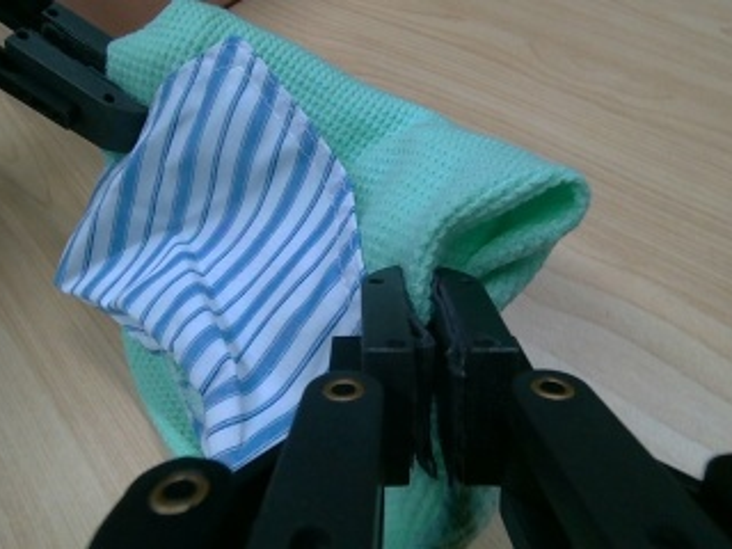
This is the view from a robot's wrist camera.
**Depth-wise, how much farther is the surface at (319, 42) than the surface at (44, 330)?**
8.9 cm, approximately.

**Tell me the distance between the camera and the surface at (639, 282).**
Roughly 17.3 cm from the viewpoint.

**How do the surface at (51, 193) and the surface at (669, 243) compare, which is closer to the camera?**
Going with the surface at (669, 243).

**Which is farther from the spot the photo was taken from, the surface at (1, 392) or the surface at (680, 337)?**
The surface at (1, 392) is further away.

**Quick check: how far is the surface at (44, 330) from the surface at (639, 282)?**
Straight line: 22.6 cm.

